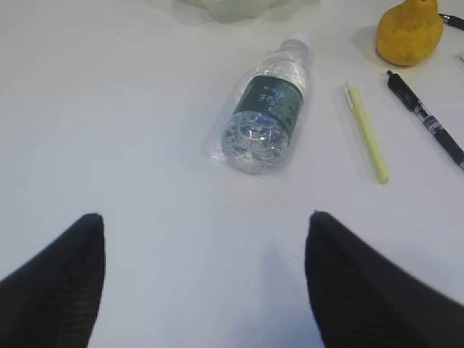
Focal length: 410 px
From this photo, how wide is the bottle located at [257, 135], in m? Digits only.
0.056
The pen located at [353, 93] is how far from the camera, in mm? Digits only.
449
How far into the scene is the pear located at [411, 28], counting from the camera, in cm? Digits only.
44.9
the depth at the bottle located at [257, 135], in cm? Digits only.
36.3
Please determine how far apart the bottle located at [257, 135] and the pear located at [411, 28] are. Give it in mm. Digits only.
229
